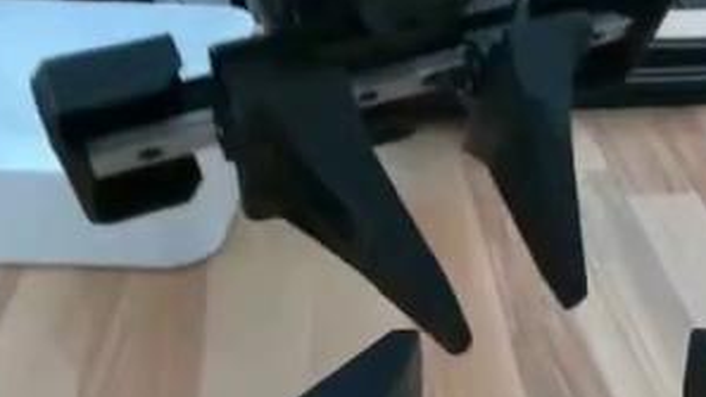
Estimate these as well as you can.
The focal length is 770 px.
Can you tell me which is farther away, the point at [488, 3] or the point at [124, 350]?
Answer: The point at [124, 350].
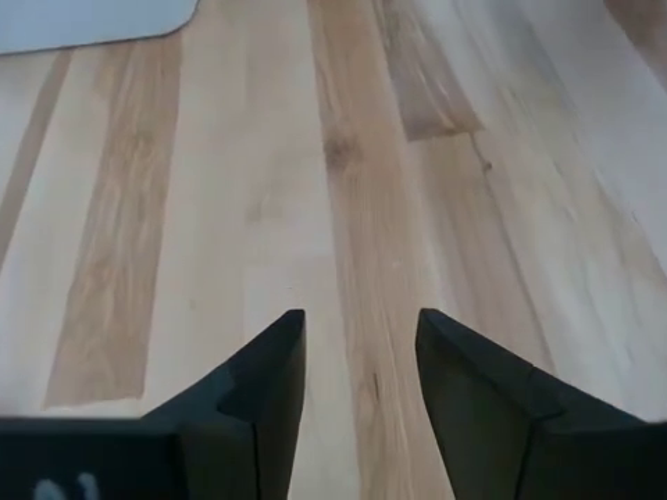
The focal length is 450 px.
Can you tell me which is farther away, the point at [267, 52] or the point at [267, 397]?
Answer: The point at [267, 52].
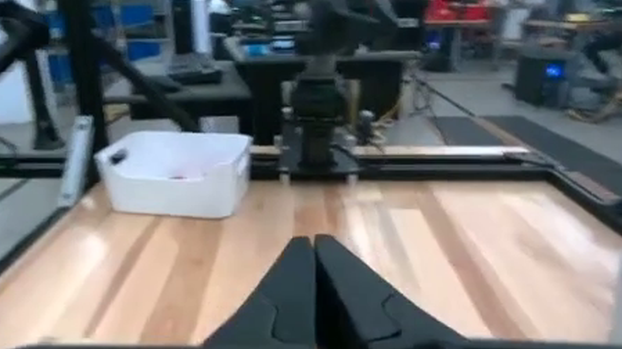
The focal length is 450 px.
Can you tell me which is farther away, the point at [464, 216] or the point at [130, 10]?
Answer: The point at [130, 10].
